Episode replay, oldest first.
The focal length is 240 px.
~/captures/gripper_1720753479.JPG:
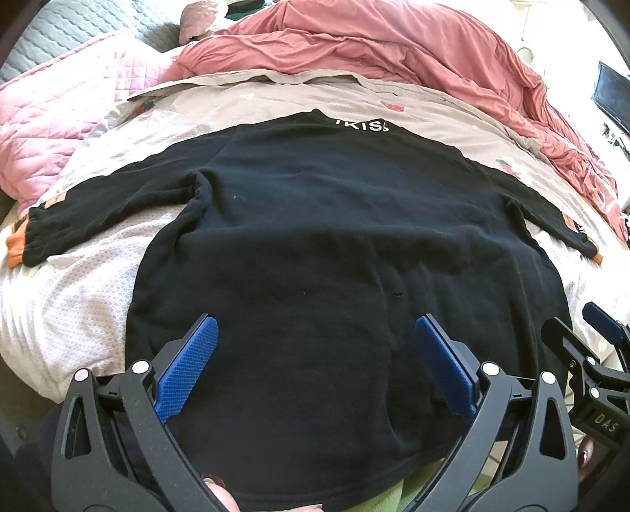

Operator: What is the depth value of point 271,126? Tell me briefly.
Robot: 31.6 cm from the camera.
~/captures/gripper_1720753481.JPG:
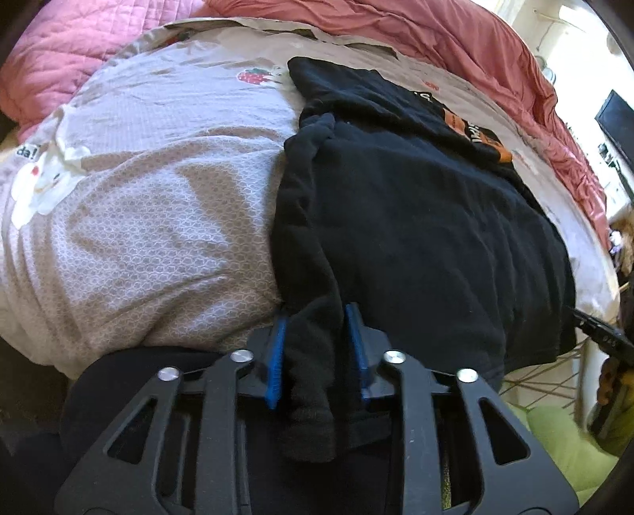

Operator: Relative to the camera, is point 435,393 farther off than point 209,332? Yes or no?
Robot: no
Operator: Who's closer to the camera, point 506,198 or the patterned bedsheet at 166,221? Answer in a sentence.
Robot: It's the patterned bedsheet at 166,221.
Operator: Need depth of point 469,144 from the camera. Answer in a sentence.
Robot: I'd say 24.7 cm.
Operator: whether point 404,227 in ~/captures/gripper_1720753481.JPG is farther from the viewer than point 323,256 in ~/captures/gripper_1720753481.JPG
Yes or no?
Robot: yes
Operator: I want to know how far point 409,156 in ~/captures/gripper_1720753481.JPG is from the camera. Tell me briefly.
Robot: Somewhere near 17.9 cm.
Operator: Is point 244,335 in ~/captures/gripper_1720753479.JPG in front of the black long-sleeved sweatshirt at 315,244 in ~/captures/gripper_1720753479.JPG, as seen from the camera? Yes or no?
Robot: yes
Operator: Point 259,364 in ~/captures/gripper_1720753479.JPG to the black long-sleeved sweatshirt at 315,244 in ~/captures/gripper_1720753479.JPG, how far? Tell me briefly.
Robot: About 9.1 cm apart.
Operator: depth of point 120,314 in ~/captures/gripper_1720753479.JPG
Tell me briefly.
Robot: Close to 12.3 cm.
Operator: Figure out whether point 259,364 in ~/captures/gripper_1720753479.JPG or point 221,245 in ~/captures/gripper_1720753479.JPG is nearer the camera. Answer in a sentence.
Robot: Point 259,364 in ~/captures/gripper_1720753479.JPG is closest.
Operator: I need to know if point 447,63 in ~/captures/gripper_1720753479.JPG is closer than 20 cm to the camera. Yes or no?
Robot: no
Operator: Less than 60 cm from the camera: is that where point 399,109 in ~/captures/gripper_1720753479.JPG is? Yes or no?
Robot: yes
